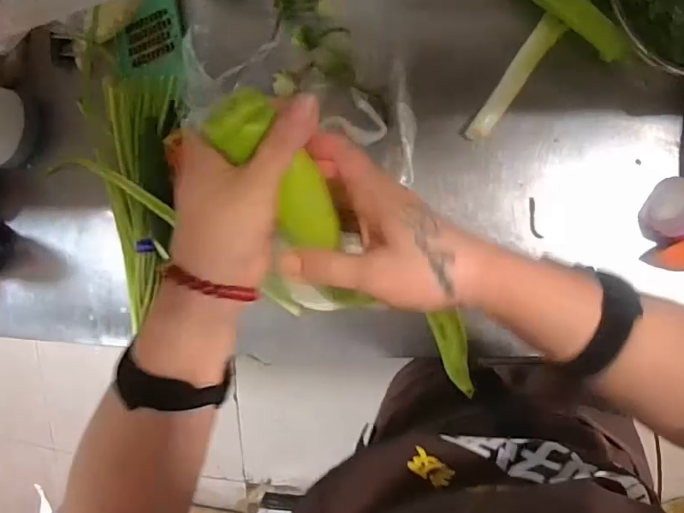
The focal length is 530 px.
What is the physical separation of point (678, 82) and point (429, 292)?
47.3 centimetres

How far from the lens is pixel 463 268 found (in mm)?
293

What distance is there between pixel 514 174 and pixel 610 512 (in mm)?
399

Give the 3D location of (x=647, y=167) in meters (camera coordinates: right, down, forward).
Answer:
(0.352, -0.104, 0.529)

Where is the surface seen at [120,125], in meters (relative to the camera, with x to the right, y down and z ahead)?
(-0.276, -0.165, 0.604)

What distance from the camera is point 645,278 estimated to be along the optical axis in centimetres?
53.6

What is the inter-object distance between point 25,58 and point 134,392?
634mm

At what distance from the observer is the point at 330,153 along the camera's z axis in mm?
327

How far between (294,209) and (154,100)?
15.30 inches

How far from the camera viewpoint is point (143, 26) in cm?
62.1

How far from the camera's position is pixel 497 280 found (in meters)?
0.288

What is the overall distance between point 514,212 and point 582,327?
301mm

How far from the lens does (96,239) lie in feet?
2.178

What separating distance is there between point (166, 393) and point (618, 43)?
1.847 feet

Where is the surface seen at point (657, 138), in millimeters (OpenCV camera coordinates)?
(367, -140, 524)

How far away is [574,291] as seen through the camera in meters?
0.279

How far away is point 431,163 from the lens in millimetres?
569

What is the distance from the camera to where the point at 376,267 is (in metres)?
0.299
